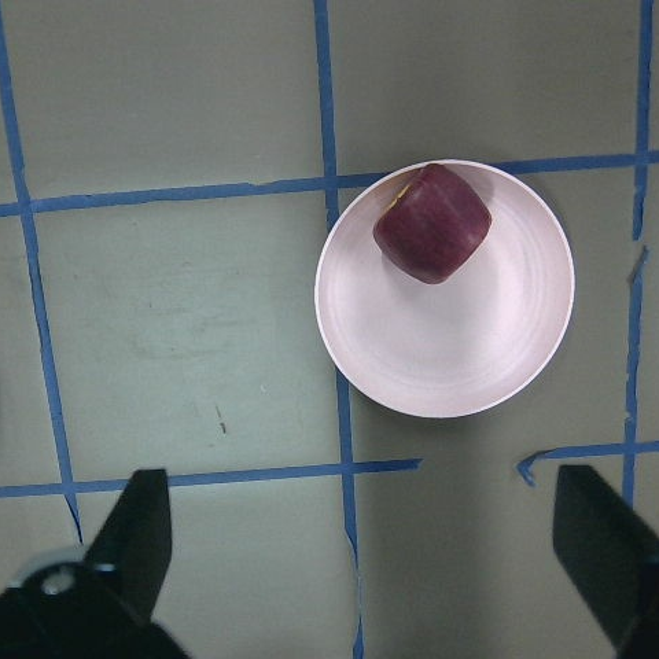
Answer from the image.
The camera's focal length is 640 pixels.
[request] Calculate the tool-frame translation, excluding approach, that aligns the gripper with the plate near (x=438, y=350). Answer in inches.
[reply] right: 3.1 and down: 2.1
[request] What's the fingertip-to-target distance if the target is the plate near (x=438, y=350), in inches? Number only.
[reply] 14.4
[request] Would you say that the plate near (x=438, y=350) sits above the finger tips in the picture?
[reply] yes
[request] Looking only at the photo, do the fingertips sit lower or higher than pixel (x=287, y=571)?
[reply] higher
